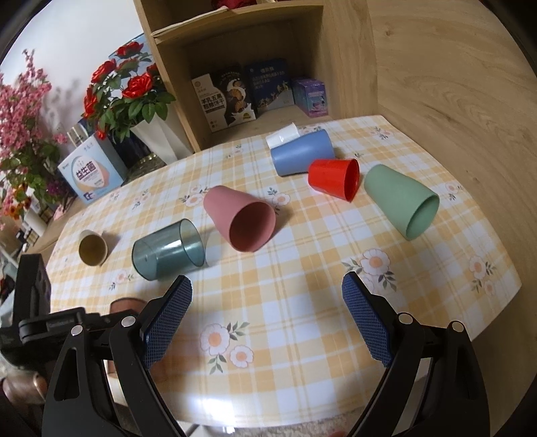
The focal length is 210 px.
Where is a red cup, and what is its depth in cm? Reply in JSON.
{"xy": [334, 178], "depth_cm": 27.5}
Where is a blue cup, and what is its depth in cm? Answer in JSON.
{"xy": [302, 153], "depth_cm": 32.9}
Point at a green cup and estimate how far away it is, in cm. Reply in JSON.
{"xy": [401, 202], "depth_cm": 21.1}
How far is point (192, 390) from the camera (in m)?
0.167
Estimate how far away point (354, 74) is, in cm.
41.1
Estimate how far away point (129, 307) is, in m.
0.178
